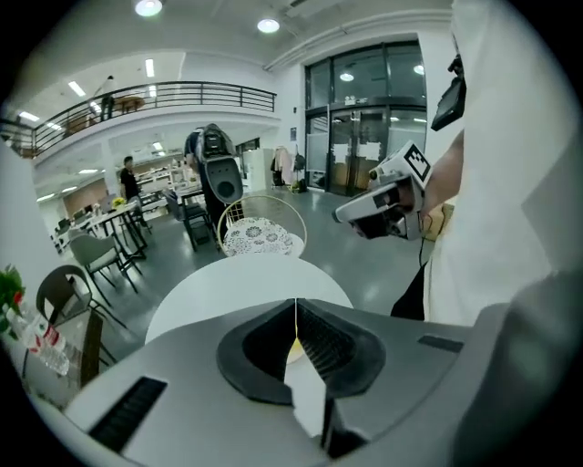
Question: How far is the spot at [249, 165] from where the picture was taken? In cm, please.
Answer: Roughly 468.1 cm from the viewpoint.

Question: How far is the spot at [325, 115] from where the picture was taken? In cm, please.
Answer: Roughly 349.0 cm from the viewpoint.

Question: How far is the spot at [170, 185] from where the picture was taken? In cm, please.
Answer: Roughly 300.9 cm from the viewpoint.

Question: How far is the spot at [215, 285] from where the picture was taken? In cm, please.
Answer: Roughly 35.7 cm from the viewpoint.

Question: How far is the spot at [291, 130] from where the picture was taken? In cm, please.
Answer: Roughly 411.4 cm from the viewpoint.

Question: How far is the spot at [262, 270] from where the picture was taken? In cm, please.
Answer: Roughly 41.1 cm from the viewpoint.

